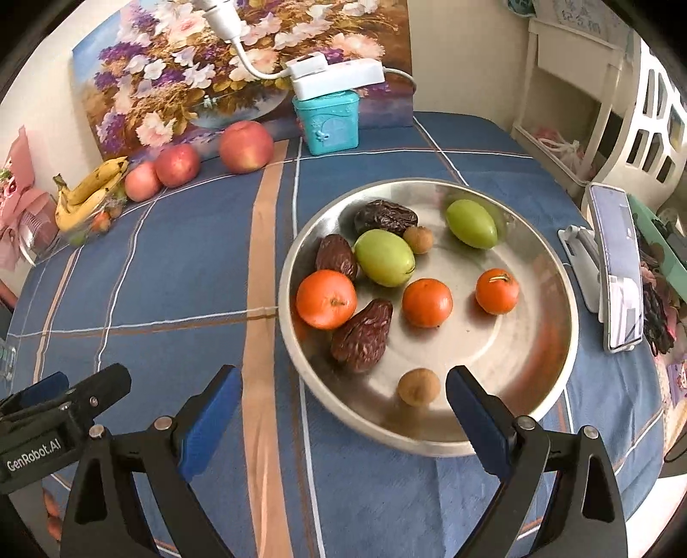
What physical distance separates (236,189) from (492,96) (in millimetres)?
515

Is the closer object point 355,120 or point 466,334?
point 466,334

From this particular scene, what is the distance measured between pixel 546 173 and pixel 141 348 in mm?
576

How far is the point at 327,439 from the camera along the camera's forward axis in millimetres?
152

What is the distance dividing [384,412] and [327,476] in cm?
5.7

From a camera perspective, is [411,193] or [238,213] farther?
[238,213]

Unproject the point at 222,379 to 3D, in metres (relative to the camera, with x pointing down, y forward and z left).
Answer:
(0.033, 0.091, 0.047)

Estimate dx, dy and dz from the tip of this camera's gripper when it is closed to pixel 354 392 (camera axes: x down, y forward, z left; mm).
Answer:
(24, 28, -6)

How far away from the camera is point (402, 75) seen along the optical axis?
0.890 feet

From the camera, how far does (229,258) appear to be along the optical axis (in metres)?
0.24

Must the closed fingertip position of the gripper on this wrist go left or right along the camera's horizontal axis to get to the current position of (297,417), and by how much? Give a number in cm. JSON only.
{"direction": "left", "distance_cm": 3.1}

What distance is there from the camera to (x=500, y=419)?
6.6 cm

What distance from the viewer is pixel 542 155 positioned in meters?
0.33

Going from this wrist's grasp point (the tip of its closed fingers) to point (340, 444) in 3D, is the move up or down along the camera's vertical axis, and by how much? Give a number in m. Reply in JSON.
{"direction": "down", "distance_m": 0.059}

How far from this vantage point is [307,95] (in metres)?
0.25

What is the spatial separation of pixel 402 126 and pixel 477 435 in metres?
0.43

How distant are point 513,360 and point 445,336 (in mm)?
59

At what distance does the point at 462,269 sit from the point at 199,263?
0.820 feet

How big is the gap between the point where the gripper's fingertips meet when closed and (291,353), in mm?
39

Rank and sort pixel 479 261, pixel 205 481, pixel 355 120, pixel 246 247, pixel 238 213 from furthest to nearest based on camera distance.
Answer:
pixel 355 120
pixel 238 213
pixel 246 247
pixel 479 261
pixel 205 481

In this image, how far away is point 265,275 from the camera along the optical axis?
22.2 centimetres

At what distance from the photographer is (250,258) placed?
9.17 inches

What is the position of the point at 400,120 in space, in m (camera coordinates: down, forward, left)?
(-0.283, 0.352, -0.094)

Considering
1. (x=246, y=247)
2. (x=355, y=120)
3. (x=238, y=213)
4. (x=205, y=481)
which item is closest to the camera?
(x=205, y=481)

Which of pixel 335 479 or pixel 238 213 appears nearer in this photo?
pixel 335 479

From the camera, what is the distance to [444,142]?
12.88 inches

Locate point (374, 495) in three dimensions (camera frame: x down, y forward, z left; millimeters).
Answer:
(125, 130, -20)
